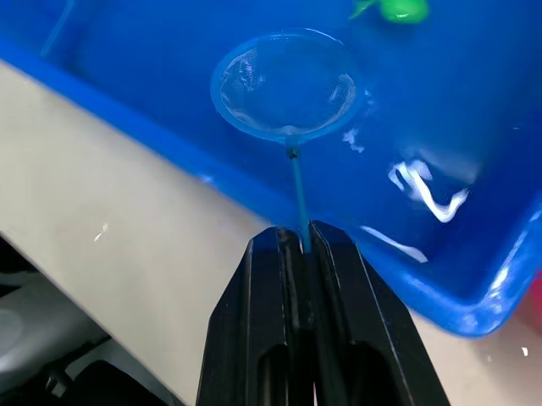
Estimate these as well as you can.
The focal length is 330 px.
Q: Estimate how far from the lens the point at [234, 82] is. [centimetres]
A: 17.1
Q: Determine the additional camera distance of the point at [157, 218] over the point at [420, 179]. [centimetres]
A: 5.9
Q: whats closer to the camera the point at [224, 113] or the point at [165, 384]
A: point at [224, 113]
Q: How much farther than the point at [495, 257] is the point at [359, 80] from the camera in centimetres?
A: 8.1
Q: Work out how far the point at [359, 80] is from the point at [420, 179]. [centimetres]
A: 6.4
